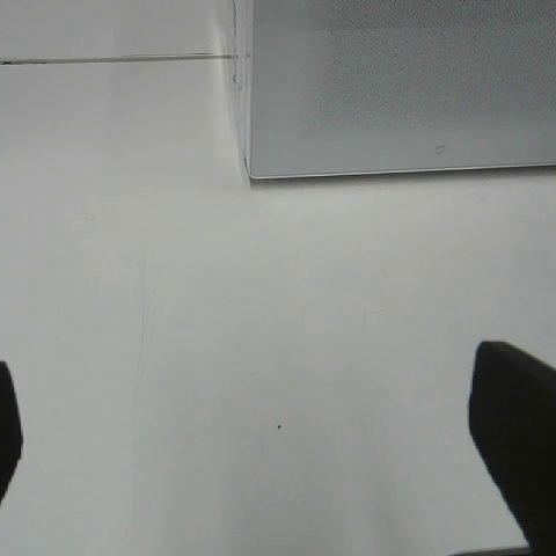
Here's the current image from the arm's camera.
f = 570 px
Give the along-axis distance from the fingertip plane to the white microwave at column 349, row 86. Approx. 38.2 centimeters
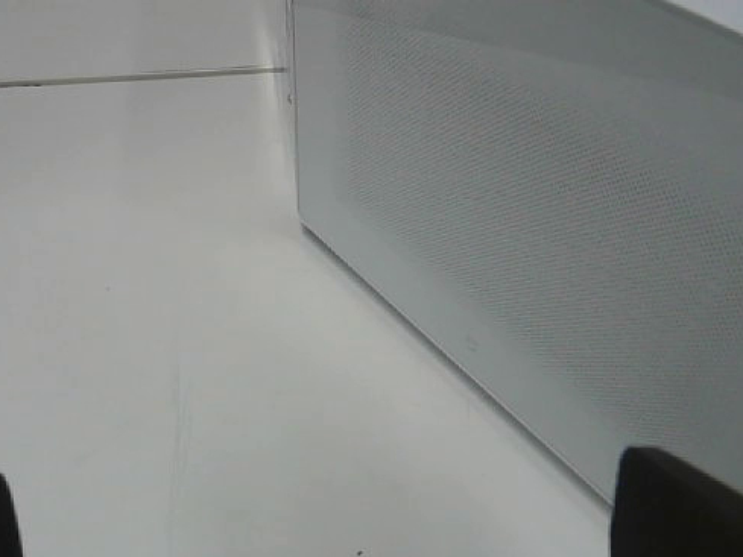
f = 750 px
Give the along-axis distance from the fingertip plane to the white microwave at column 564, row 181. Approx. 21.6 centimeters
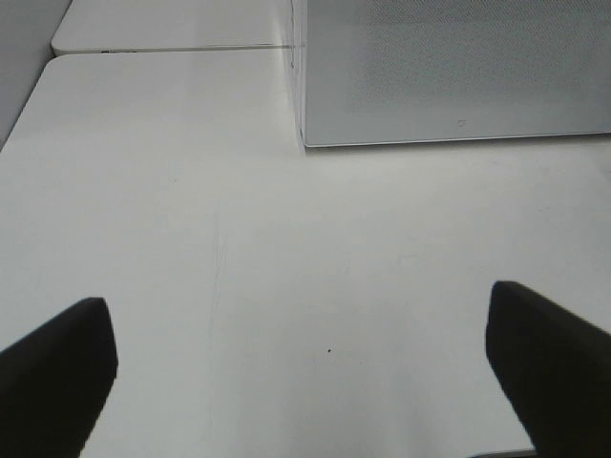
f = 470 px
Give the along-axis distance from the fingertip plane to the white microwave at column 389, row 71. Approx. 38.3 centimeters
